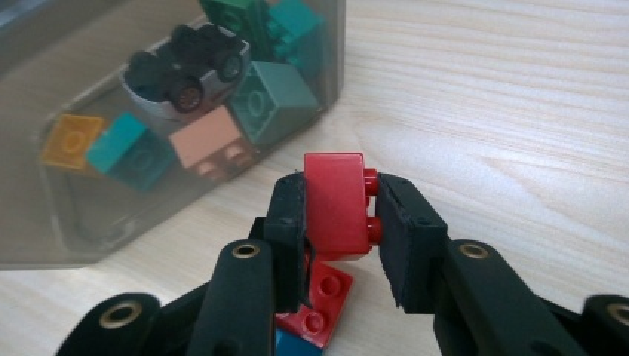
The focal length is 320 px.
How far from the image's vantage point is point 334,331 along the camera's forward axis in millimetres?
150

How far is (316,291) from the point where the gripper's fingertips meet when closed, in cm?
4.9

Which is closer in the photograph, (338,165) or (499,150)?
(338,165)

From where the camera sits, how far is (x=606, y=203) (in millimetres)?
150

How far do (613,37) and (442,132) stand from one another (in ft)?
0.361

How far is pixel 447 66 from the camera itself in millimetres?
190

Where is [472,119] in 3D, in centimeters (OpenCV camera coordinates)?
(8.7, -3.3, 17.6)

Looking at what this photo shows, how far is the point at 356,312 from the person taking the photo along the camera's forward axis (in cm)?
15.2

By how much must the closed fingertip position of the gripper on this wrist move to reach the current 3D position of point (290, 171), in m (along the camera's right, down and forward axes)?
(-0.022, -0.013, 0.071)

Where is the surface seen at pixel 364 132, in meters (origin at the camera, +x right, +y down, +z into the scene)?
(0.029, -0.026, 0.184)

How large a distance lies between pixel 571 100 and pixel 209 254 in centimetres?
21.1

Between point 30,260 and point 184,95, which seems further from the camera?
point 30,260

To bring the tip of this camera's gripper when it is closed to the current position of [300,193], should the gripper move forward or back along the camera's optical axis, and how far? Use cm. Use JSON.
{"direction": "back", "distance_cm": 2.1}

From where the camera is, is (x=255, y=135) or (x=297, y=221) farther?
(x=255, y=135)

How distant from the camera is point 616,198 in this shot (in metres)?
0.150

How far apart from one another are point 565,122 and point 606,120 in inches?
0.71

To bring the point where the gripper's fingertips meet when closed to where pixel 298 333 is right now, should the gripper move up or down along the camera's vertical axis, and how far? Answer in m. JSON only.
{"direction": "down", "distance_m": 0.056}

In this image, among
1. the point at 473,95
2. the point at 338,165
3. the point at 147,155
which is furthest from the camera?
the point at 473,95

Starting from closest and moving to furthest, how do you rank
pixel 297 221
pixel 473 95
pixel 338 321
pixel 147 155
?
pixel 297 221 → pixel 147 155 → pixel 338 321 → pixel 473 95

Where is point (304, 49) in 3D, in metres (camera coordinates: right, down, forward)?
(-0.003, -0.053, 0.133)

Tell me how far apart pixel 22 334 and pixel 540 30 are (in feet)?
1.121

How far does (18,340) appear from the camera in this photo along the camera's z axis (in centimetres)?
17.6

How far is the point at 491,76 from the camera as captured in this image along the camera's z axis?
18.3 cm

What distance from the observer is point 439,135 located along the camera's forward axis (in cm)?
17.6

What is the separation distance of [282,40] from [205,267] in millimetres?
121

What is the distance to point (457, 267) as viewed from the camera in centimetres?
6.5

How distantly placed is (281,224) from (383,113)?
131 millimetres
